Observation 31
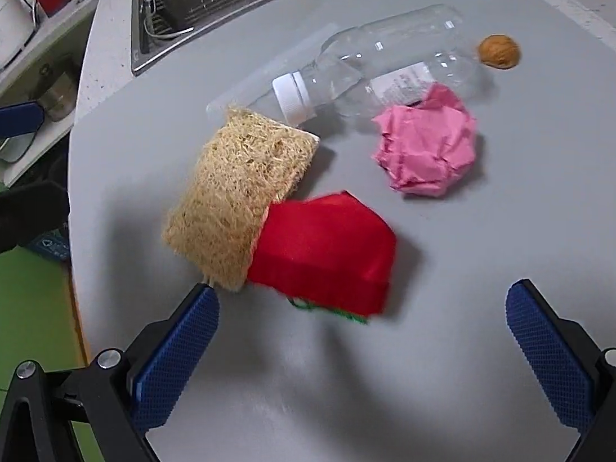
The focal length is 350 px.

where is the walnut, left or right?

right

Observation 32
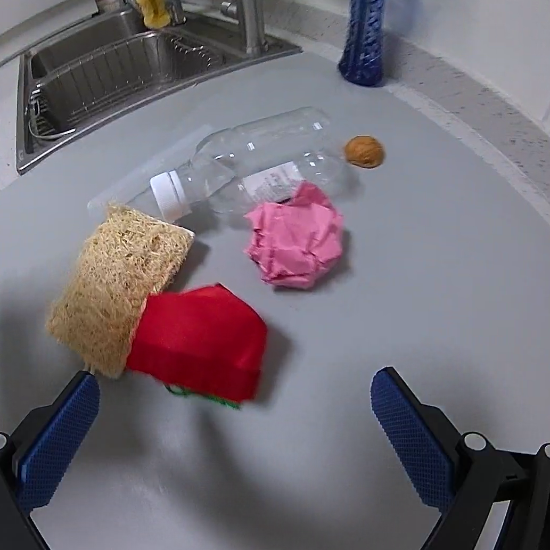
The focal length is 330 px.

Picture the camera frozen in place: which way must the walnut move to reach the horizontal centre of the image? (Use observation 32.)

left

